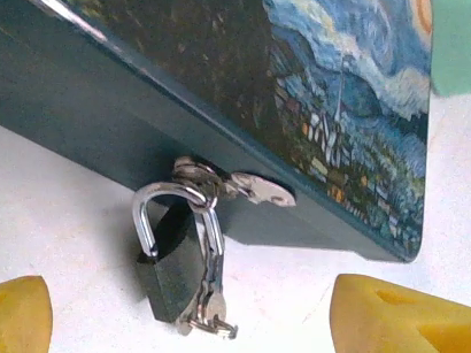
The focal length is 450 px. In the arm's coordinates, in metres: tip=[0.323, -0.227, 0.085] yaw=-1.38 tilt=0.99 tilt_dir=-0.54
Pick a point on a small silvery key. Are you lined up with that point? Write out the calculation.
Small silvery key: pixel (208, 321)
Spot straight below the gripper: (37, 273)
Error right in the image ≈ 0.065 m
Error up in the image ≈ -0.022 m
Image right, in the arm's axes = (cos(yaw), sin(yaw)) = (cos(-1.38), sin(-1.38)) = (0.190, -0.982)
Image up, in the arm's axes = (-sin(yaw), cos(yaw)) = (0.982, 0.190)
Move = error right · image right + error up · image up = 0.065 · (0.190, -0.982) + (-0.022) · (0.982, 0.190) = (-0.009, -0.068) m
New position = tip + move = (0.323, -0.227) + (-0.009, -0.068) = (0.314, -0.295) m
Length of the move = √((-0.009)² + (-0.068)²) = 0.069 m
Lined up (within 0.02 m)? 0.069 ≥ 0.02, so no
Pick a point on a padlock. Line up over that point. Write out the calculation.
Padlock: pixel (169, 274)
Spot straight below the gripper: (37, 273)
Error right in the image ≈ 0.041 m
Error up in the image ≈ -0.003 m
Image right, in the arm's axes = (cos(yaw), sin(yaw)) = (cos(-1.38), sin(-1.38)) = (0.190, -0.982)
Image up, in the arm's axes = (-sin(yaw), cos(yaw)) = (0.982, 0.190)
Move = error right · image right + error up · image up = 0.041 · (0.190, -0.982) + (-0.003) · (0.982, 0.190) = (0.005, -0.041) m
New position = tip + move = (0.323, -0.227) + (0.005, -0.041) = (0.328, -0.268) m
Length of the move = √(0.005² + (-0.041)²) = 0.041 m
Lined up before the move (within 0.02 m)? 0.041 ≥ 0.02, so no
